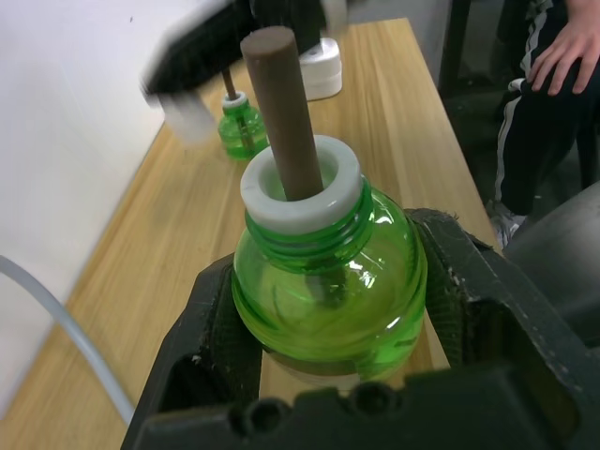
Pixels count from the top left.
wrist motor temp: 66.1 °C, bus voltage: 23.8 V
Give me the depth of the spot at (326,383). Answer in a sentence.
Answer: The spot at (326,383) lies at roughly 0.085 metres from the camera.
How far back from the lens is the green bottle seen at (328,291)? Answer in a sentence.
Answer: The z-distance from the camera to the green bottle seen at (328,291) is 0.074 metres.
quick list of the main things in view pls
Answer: Green bottles, black gripper, wooden table, grey cable, white object, person's hand and leg
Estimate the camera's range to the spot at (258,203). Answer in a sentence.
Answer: In this image, the depth of the spot at (258,203) is roughly 0.070 metres.
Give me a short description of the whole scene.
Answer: A black gripper is around a green translucent bottle with a brown stick coming out of its top, above a light wooden table. A similar bottle and a white object are further back, near a blurry dark shape. A person in dark trousers with white stripes is at the right, with a hand on their leg.
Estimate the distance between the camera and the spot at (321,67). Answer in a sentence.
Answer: The image puts the spot at (321,67) at a depth of 0.365 metres.
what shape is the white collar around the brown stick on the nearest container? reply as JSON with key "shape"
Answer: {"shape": "ring"}
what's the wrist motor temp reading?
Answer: 66.1 °C
